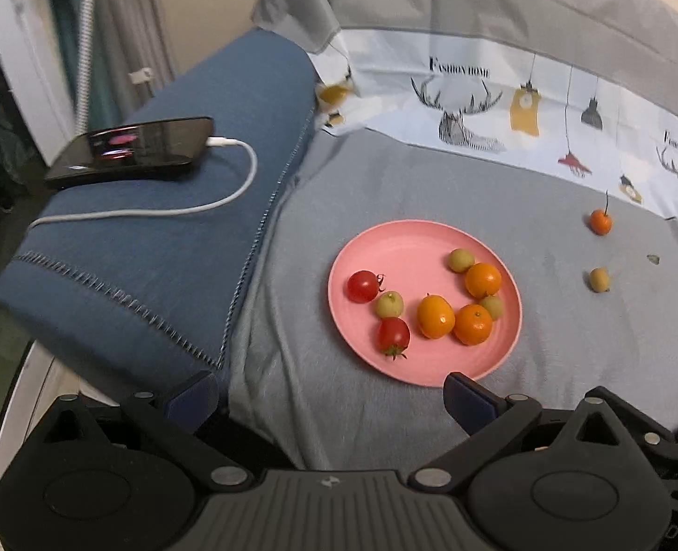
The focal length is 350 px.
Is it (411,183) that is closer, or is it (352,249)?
(352,249)

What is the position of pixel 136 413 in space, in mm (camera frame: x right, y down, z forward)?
(-55, 37, 77)

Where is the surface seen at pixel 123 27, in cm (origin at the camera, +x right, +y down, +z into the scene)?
(-45.5, -54.0, 49.0)

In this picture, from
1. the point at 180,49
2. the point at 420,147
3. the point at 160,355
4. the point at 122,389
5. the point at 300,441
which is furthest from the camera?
the point at 180,49

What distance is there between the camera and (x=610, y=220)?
403mm

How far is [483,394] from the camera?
10.7cm

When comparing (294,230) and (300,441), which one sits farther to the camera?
(294,230)

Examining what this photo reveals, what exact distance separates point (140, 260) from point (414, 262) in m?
0.273

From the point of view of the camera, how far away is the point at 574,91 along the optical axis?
520 millimetres

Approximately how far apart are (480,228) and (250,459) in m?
0.375

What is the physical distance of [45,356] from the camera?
28.07 inches

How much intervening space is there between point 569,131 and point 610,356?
492mm

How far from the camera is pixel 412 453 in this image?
25.8cm

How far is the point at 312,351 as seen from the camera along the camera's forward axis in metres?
0.307

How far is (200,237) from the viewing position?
248 millimetres

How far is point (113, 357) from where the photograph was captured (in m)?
0.172

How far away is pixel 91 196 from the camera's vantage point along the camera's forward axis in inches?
8.58

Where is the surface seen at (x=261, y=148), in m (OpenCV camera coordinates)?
(-0.082, -0.137, 0.350)

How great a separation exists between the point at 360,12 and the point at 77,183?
1.825 ft

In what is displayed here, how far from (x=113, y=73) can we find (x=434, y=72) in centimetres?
68.8

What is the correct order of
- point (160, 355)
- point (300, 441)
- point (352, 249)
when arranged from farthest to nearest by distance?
point (352, 249)
point (300, 441)
point (160, 355)

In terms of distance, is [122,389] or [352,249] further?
[352,249]

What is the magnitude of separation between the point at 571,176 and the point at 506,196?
179mm
